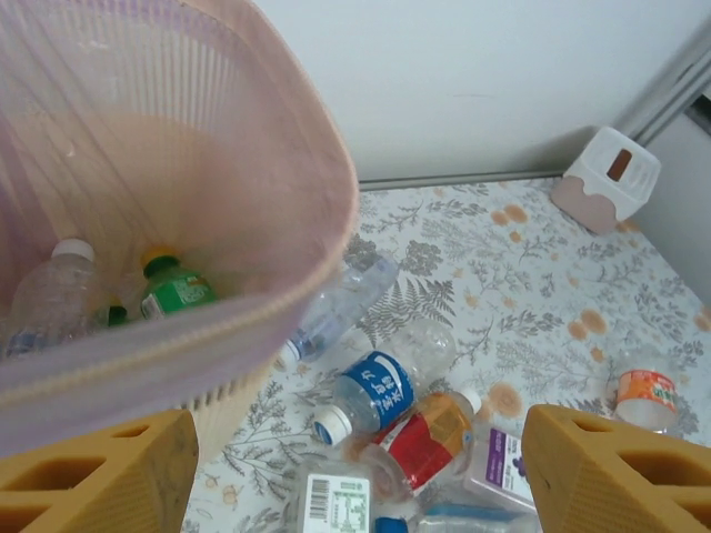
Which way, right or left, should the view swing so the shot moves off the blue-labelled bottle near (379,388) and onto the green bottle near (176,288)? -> Left.
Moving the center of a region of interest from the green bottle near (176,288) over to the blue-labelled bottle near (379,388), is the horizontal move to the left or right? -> Right.
